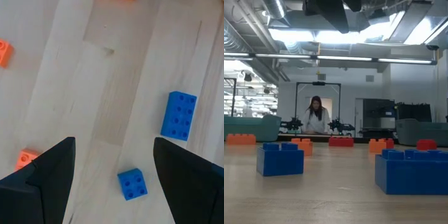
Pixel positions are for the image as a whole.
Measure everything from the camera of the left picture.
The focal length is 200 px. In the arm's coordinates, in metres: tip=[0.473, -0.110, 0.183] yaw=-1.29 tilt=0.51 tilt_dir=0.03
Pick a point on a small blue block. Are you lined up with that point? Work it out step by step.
Small blue block: pixel (132, 184)
Going straight down, the gripper lands at: (84, 145)
Error right in the image ~ 0.063 m
Error up in the image ~ -0.052 m
Image right, in the arm's axes = (cos(yaw), sin(yaw)) = (cos(-1.29), sin(-1.29)) = (0.277, -0.961)
Image up, in the arm's axes = (-sin(yaw), cos(yaw)) = (0.961, 0.277)
Move = error right * image right + error up * image up = 0.063 * (0.277, -0.961) + (-0.052) * (0.961, 0.277) = (-0.033, -0.075) m
New position = tip + move = (0.473, -0.110) + (-0.033, -0.075) = (0.440, -0.185) m
Distance to move = sqrt((-0.033)**2 + (-0.075)**2) = 0.082 m
Lined up (within 0.02 m)? 0.082 >= 0.02, so no
